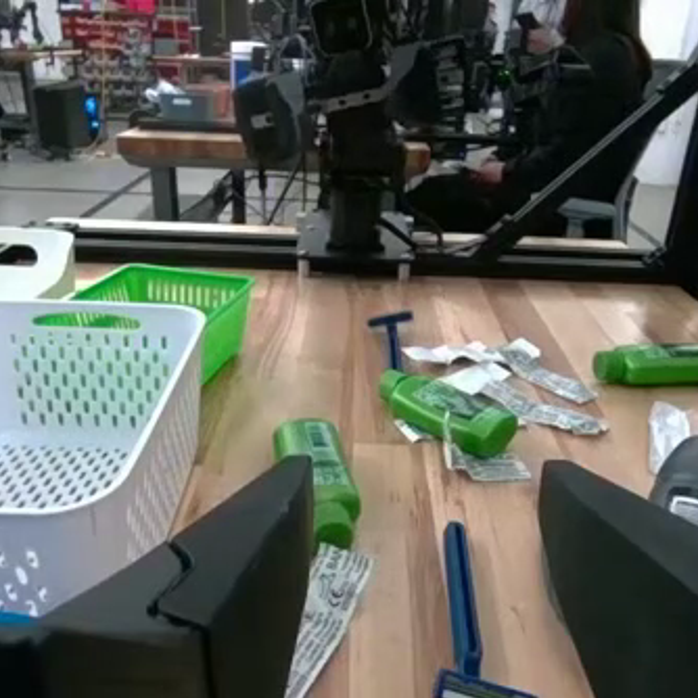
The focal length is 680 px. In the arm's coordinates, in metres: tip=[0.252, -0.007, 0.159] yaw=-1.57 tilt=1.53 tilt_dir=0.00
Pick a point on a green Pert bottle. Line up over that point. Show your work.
Green Pert bottle: at (421, 400)
Spot straight below the gripper: below the image
Error right in the image ≈ 0.028 m
Error up in the image ≈ 0.294 m
Image right, in the arm's axes = (cos(yaw), sin(yaw)) = (cos(-1.57), sin(-1.57)) = (0.001, -1.000)
Image up, in the arm's axes = (-sin(yaw), cos(yaw)) = (1.000, 0.001)
Move = error right × image right + error up × image up = 0.028 × (0.001, -1.000) + 0.294 × (1.000, 0.001) = (0.294, -0.028) m
Goal = tip + move = (0.252, -0.007) + (0.294, -0.028) = (0.546, -0.035) m
Length of the move = √(0.294² + (-0.028)²) = 0.295 m
Lined up to begin with (within 0.02 m)? 0.295 ≥ 0.02, so no
